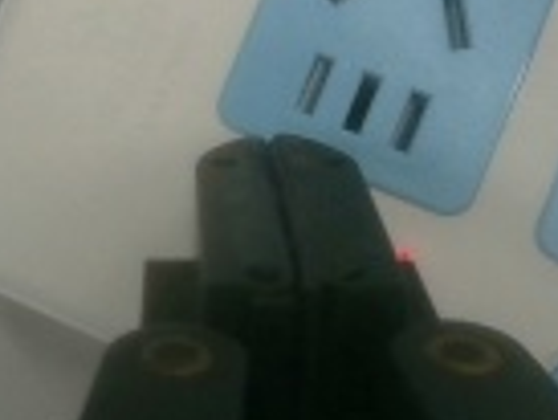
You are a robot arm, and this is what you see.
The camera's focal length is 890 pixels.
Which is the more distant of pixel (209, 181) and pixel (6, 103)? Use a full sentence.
Of the pair pixel (209, 181) and pixel (6, 103), the one farther out is pixel (6, 103).
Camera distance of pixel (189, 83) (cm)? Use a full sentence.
The distance from the camera to pixel (189, 83) comes out to 11.3 cm.
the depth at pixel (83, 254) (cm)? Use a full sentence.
The distance between the lens and pixel (83, 254) is 11.3 cm.
